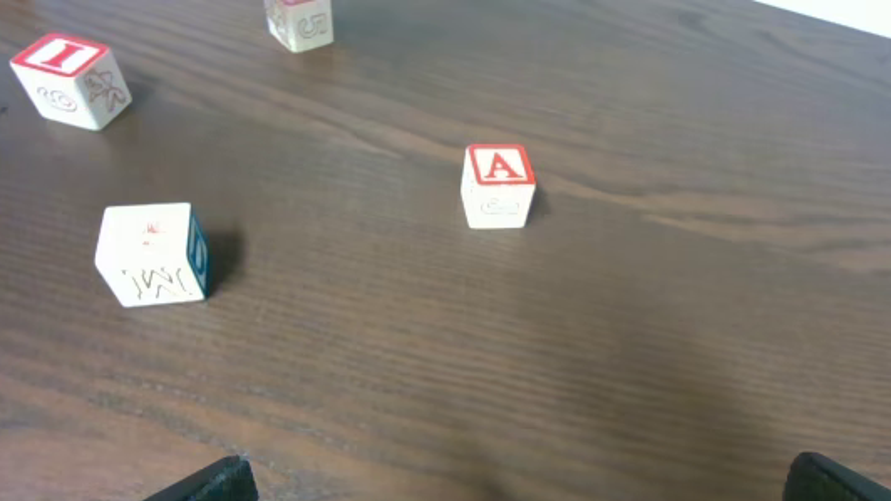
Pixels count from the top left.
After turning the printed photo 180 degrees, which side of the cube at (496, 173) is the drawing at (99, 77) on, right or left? right
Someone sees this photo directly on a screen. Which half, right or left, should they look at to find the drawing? left
